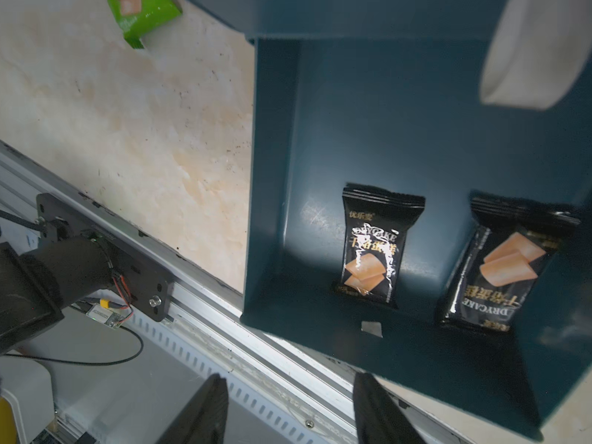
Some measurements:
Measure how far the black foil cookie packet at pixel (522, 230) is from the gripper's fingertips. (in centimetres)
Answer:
About 14.9 centimetres.
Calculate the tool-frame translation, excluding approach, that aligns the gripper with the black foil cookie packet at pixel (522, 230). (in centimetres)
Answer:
Right 13.0 centimetres; up 2.3 centimetres.
